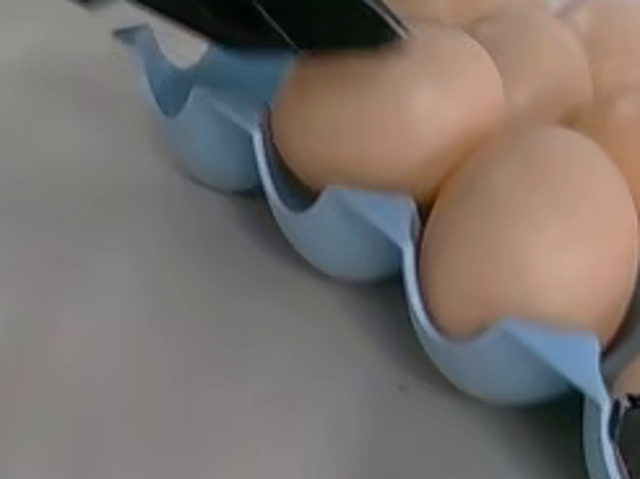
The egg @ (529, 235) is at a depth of 19.1 cm.
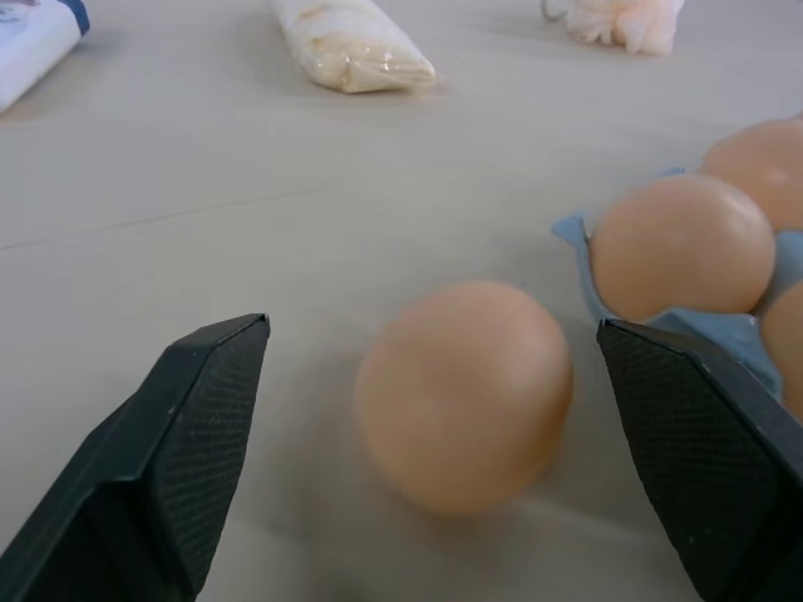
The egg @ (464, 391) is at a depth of 8.8 cm.
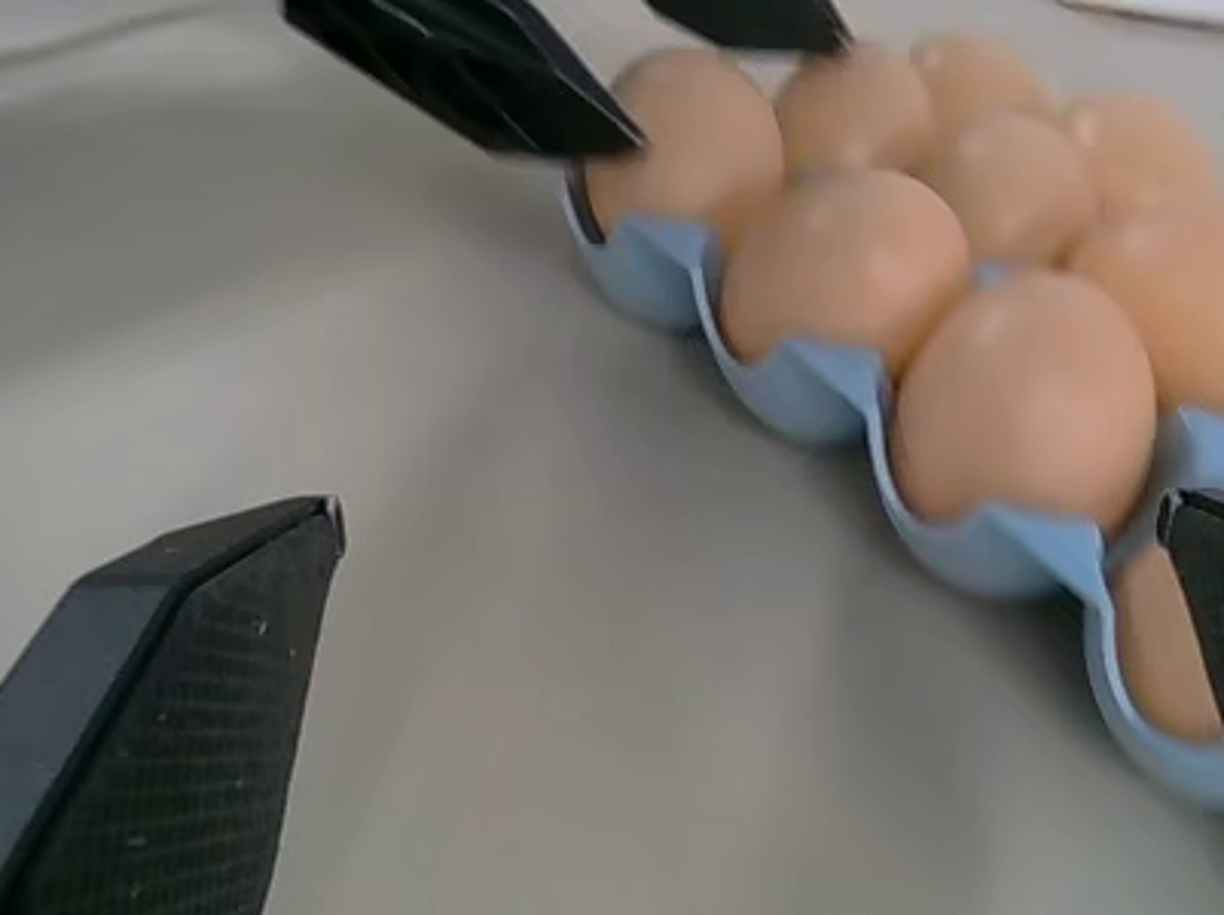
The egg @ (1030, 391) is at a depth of 18.9 cm.
